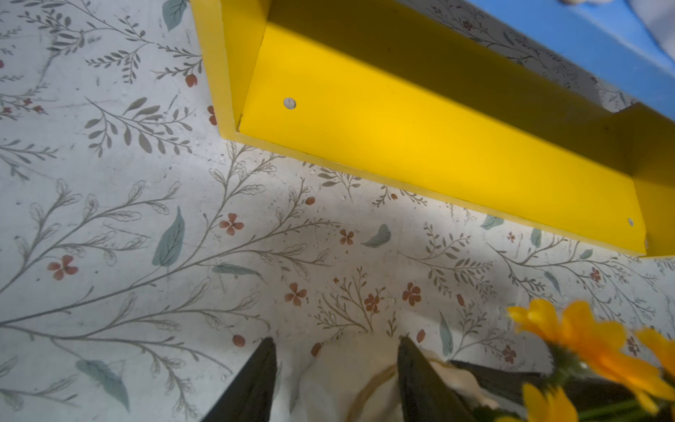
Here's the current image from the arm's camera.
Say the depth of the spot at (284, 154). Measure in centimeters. 19 centimeters.
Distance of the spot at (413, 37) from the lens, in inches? 10 inches.
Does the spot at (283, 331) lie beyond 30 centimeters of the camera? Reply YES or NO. NO.
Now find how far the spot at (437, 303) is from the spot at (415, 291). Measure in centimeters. 2 centimeters.
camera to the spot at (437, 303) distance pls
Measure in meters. 0.20 meters.
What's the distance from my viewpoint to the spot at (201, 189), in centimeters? 16 centimeters.
